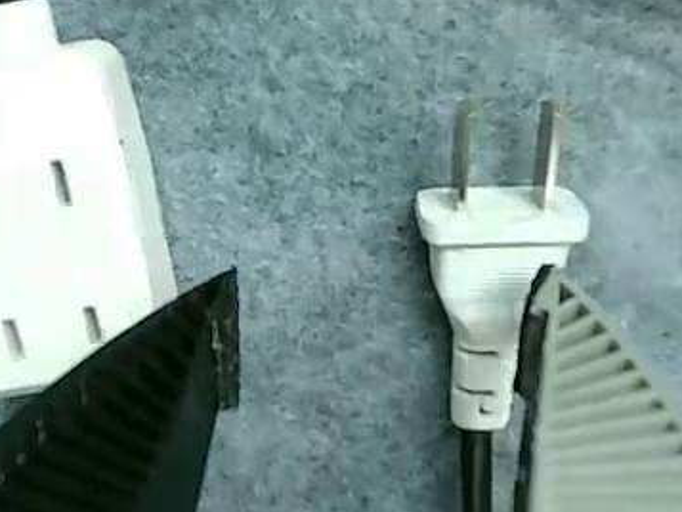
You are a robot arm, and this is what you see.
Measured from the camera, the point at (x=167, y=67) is 129mm away.
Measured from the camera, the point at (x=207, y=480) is 154mm away.
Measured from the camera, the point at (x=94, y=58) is 115mm away.
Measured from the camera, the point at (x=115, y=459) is 94mm away.
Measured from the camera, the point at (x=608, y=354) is 112mm away.
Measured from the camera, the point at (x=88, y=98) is 113mm away.
